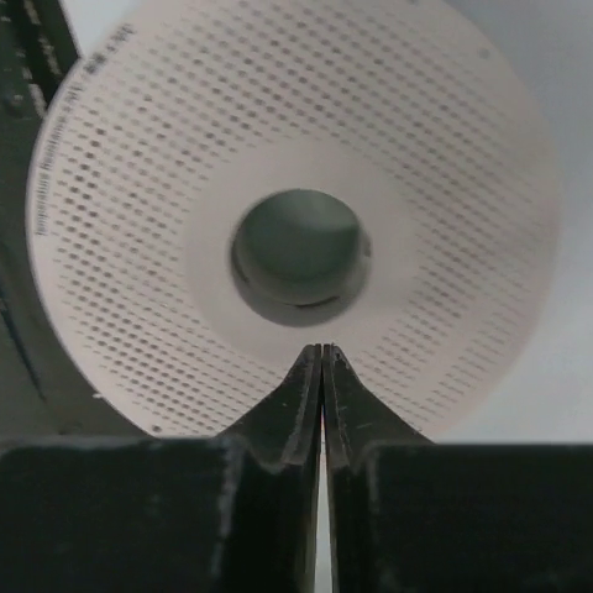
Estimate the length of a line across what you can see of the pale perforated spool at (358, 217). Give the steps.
Actual span ≈ 19.7 cm
Edge pixels: (29, 217), (557, 217)
Span in pixels = 557 - 29 = 528 px
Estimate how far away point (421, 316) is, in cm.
19.4
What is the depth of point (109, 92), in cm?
16.2
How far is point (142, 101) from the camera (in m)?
0.164
